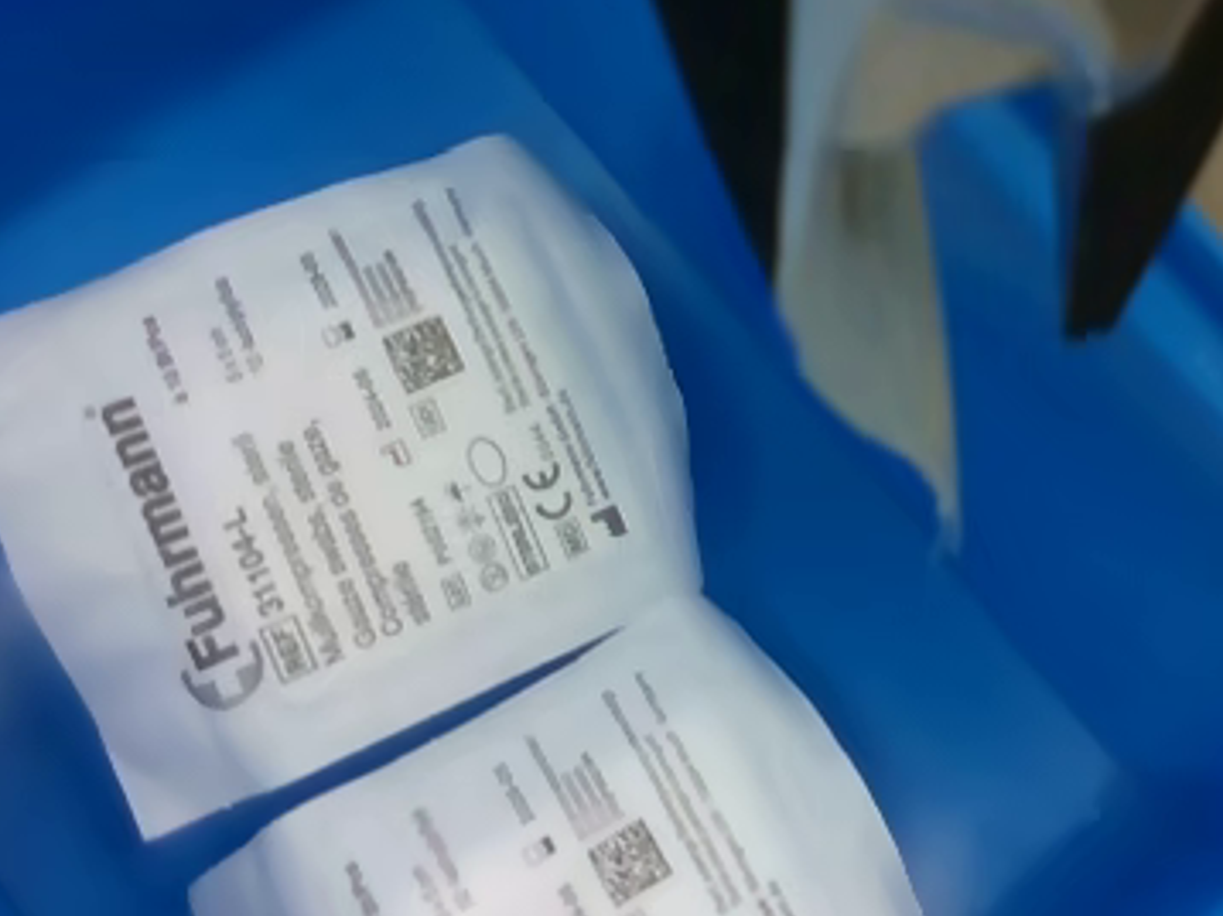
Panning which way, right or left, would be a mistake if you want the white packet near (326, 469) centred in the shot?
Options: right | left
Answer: right
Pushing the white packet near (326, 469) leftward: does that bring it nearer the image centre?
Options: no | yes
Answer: no
